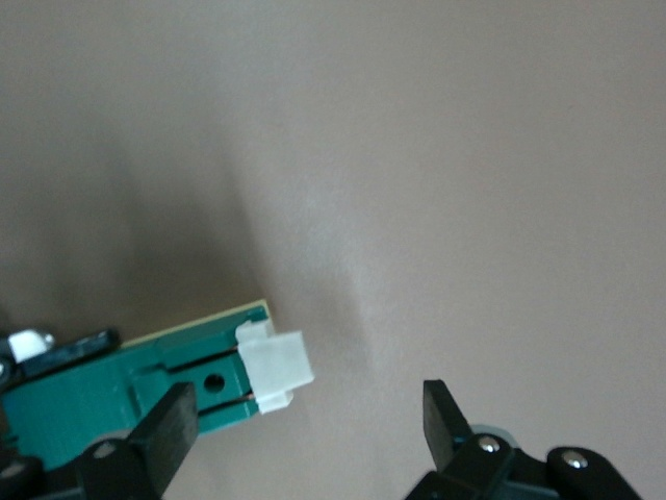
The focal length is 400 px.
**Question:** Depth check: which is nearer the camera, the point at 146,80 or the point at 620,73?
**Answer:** the point at 146,80

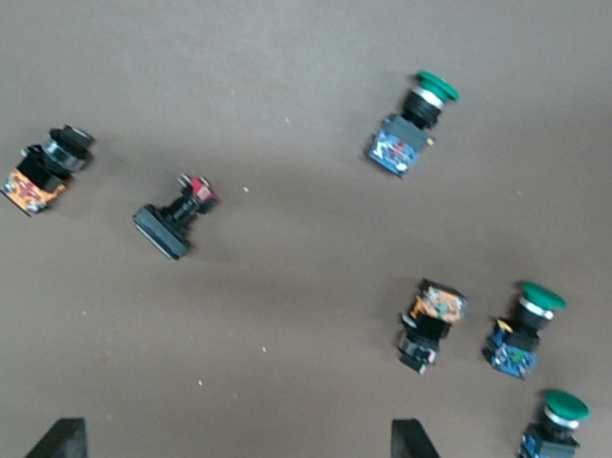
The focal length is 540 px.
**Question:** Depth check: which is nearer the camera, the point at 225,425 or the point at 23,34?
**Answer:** the point at 23,34

